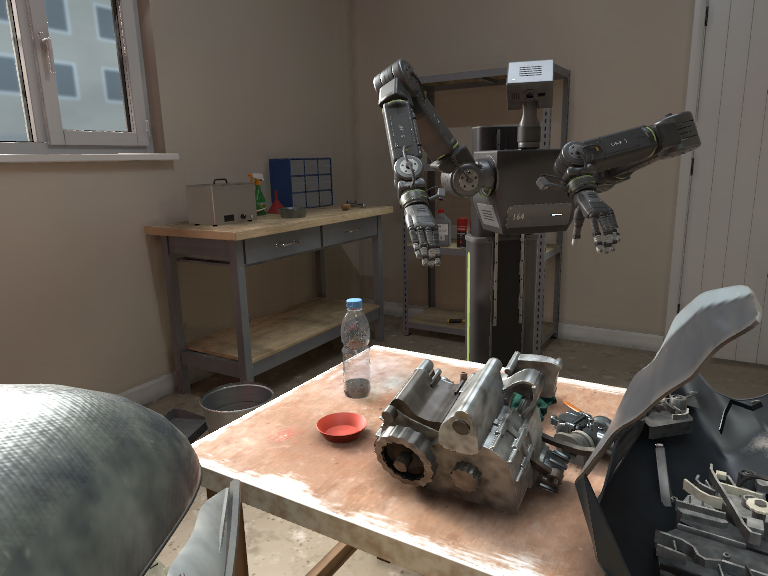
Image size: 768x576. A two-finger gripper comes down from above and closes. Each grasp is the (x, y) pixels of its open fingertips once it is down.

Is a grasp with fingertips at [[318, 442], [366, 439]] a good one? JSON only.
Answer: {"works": true}

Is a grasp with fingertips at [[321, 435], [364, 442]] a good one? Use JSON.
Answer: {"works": false, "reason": "slips"}

